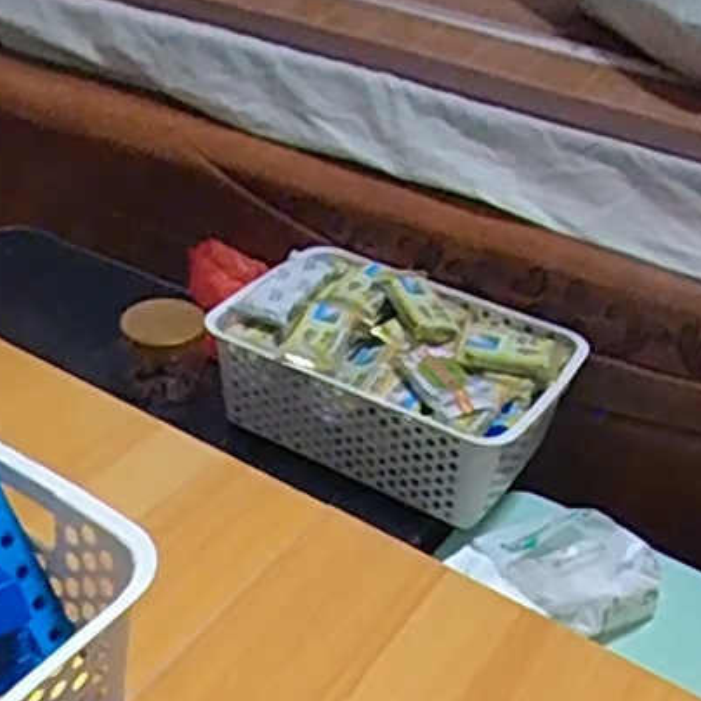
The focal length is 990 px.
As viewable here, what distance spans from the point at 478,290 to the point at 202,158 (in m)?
0.344

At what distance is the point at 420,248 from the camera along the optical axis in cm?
103.3

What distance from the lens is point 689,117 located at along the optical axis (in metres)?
0.973

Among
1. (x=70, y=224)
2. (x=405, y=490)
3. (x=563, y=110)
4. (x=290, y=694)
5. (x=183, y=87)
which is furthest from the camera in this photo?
(x=70, y=224)

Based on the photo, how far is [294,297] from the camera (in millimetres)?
927

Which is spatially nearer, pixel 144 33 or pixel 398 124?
pixel 398 124

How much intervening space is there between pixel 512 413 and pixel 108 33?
2.212 ft

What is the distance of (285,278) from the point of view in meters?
0.954

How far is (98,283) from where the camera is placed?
3.892ft

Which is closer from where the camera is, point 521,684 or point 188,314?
point 521,684

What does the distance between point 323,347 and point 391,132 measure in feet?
0.910

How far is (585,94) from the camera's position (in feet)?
3.311

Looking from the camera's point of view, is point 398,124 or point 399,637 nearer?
point 399,637

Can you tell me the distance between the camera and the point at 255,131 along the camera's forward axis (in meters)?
1.104

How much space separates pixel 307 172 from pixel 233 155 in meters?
0.090

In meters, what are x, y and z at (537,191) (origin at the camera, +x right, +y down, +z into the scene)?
(0.182, -0.154, 0.972)

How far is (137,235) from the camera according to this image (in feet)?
4.066

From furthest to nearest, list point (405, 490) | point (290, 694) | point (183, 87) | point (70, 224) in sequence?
point (70, 224), point (183, 87), point (405, 490), point (290, 694)

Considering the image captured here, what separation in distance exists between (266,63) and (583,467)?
541 millimetres

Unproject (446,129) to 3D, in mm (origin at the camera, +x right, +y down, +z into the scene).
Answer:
(97, -223, 1008)

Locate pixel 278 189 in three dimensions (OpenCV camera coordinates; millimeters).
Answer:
(-78, -173, 1072)

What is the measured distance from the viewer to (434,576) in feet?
1.789

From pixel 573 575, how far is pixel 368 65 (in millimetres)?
579
